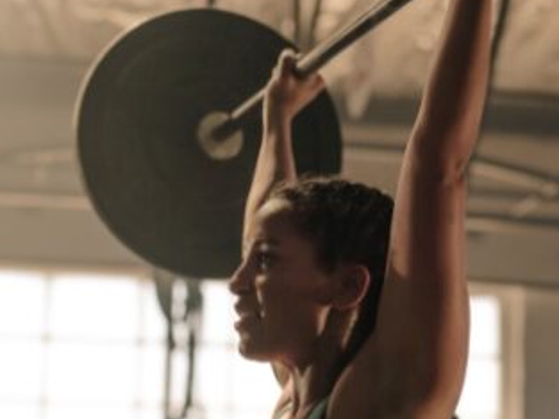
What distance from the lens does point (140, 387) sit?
6.98 meters

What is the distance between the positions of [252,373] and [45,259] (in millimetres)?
1042

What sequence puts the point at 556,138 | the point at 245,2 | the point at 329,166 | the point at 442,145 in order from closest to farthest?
1. the point at 442,145
2. the point at 329,166
3. the point at 245,2
4. the point at 556,138

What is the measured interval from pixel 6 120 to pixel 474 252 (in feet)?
6.48

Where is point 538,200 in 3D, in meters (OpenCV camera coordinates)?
(0.94, -0.03, 6.25)

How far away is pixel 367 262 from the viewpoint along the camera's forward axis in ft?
5.02

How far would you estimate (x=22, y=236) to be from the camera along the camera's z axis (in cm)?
678

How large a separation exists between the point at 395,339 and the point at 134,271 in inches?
219

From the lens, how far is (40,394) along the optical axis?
690cm

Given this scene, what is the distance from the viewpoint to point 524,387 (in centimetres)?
714

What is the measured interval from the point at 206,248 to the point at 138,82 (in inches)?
10.1

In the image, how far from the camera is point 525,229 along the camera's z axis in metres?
6.41

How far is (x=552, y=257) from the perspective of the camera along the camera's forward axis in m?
7.20

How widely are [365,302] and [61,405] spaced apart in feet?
18.1

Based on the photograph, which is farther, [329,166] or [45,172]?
[45,172]

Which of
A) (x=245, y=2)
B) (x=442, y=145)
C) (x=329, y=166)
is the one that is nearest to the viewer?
(x=442, y=145)

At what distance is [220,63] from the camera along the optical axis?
2.44m

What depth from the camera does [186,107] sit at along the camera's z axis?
8.00ft

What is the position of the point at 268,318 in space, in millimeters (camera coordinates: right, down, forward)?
(-9, 96, 1532)

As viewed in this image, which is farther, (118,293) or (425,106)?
(118,293)

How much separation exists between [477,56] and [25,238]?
18.1 feet

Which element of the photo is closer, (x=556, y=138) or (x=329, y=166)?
(x=329, y=166)

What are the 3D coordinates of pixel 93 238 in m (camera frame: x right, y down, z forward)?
(-0.73, 0.11, 6.86)
